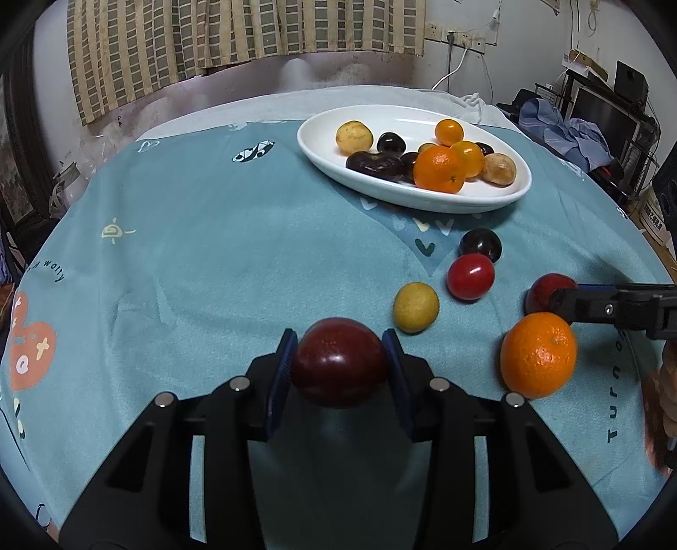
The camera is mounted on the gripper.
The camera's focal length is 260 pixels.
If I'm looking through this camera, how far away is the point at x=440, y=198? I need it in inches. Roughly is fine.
6 inches
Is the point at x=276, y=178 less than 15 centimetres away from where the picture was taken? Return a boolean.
false
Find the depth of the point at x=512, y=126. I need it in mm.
353 millimetres
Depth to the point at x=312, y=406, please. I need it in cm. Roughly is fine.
11 centimetres
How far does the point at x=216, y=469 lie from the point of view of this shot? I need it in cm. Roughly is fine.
4 centimetres
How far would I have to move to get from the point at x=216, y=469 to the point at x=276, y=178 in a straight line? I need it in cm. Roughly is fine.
23 centimetres
